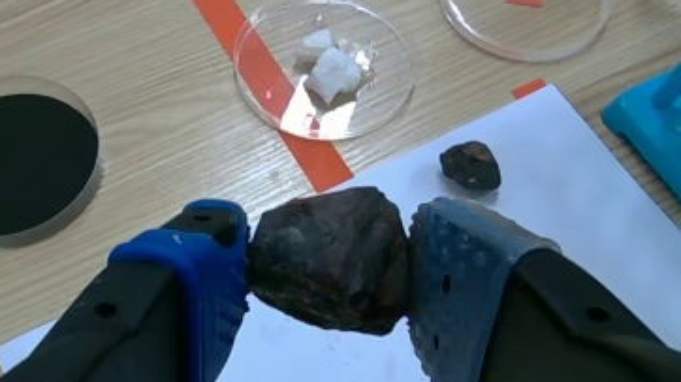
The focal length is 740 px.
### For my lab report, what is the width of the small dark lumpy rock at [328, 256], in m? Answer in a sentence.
For the small dark lumpy rock at [328, 256], the width is 0.030 m.

